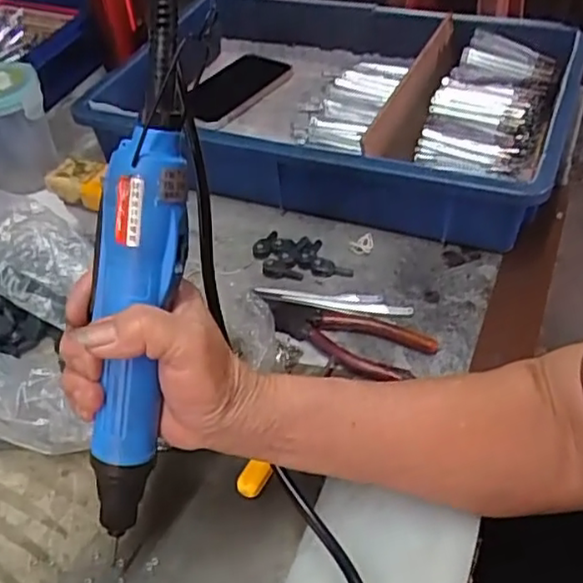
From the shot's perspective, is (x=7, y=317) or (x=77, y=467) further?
(x=7, y=317)

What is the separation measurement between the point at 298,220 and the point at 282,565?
0.306 meters

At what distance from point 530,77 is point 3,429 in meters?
0.523

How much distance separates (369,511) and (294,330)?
0.154 metres

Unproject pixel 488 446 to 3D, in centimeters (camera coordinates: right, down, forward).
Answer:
(10.3, 8.1, 34.1)

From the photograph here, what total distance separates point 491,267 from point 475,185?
7.6 centimetres

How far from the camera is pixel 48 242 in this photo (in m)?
0.444

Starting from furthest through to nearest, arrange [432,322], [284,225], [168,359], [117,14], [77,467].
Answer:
1. [117,14]
2. [284,225]
3. [432,322]
4. [77,467]
5. [168,359]

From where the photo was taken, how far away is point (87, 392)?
0.314 meters

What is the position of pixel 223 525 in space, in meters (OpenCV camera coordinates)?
(-0.041, 0.142, 0.390)

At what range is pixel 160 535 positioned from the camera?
0.391 metres

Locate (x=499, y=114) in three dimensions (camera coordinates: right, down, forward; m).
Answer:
(0.186, -0.158, 0.600)

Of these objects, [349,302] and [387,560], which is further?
[349,302]

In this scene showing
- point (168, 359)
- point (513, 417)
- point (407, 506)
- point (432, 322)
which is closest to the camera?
point (168, 359)

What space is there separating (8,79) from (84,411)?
385 mm

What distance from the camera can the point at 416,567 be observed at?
360 mm

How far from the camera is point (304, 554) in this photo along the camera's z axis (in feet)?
1.198

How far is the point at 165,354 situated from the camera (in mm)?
295

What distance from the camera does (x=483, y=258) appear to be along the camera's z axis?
53.0cm

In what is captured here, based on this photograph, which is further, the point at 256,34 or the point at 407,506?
the point at 256,34

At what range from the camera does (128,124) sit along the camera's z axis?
0.595 metres

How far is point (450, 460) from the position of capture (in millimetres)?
342

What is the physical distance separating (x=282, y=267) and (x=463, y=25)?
30.1 cm
